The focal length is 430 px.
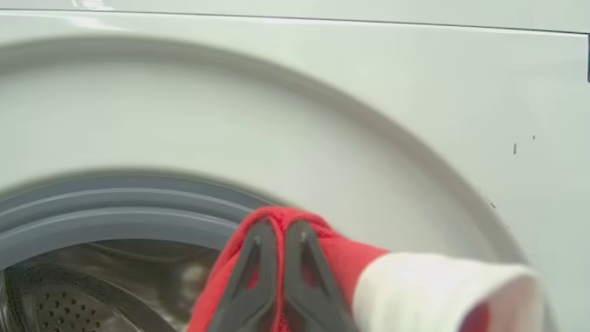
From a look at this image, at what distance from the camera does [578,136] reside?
21.5cm

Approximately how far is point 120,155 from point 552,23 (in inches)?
8.70

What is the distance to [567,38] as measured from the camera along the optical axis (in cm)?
21.4

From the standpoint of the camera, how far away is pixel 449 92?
0.206 metres

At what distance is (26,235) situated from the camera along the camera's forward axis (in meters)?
0.192

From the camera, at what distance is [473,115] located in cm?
20.7

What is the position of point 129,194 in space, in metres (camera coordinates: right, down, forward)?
(-0.080, 0.014, 0.200)

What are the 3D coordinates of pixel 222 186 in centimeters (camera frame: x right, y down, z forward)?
(-3.6, 1.1, 20.9)

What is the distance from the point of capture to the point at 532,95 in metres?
0.211

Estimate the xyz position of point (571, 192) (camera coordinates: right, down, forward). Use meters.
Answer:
(0.141, 0.014, 0.215)

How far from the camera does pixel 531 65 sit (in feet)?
0.692

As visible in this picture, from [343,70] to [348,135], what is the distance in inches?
1.24

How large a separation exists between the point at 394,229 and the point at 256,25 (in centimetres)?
12.2

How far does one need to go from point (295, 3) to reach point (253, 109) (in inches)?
2.07

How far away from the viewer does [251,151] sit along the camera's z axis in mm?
208

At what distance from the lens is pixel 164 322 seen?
537mm

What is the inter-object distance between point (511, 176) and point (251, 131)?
130mm

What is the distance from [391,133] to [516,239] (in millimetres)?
84
